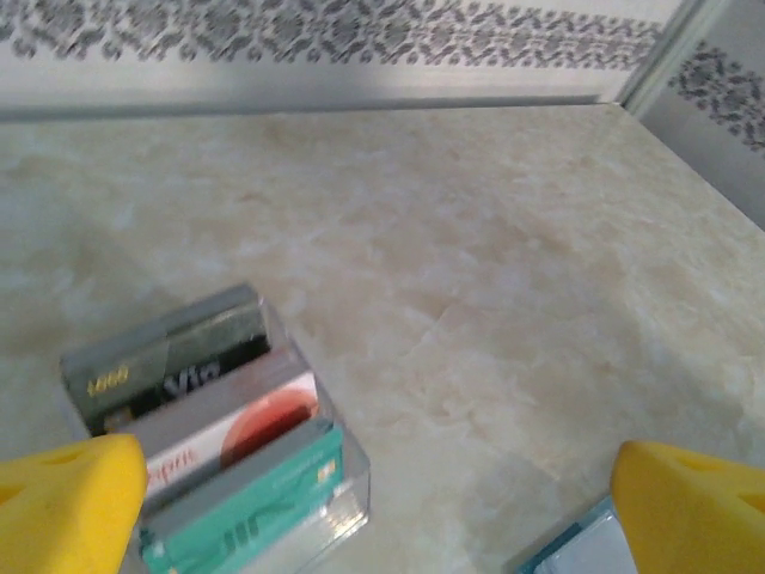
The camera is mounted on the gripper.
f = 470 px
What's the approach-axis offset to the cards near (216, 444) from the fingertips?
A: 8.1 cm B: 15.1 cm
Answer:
A
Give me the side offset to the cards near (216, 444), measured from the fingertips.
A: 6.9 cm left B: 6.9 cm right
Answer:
A
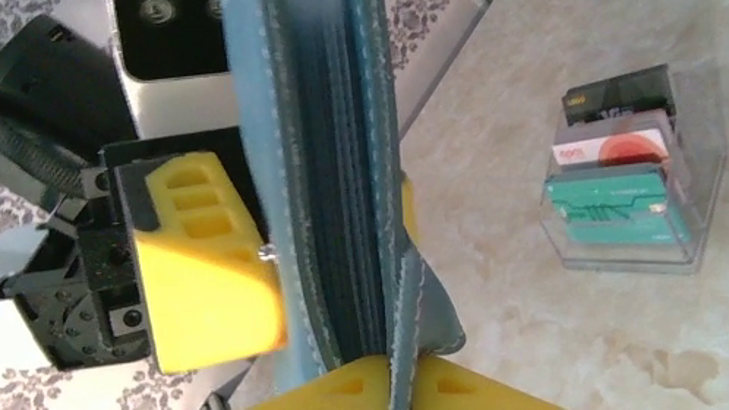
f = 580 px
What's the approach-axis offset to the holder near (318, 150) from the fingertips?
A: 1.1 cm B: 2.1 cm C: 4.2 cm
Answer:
B
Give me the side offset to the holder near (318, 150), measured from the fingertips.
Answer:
1.3 cm left
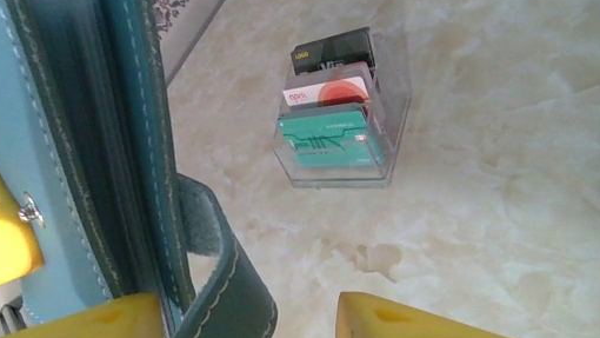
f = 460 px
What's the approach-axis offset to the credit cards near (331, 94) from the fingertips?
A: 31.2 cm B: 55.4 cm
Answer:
A
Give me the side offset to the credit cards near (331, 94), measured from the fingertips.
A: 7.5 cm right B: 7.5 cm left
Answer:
A
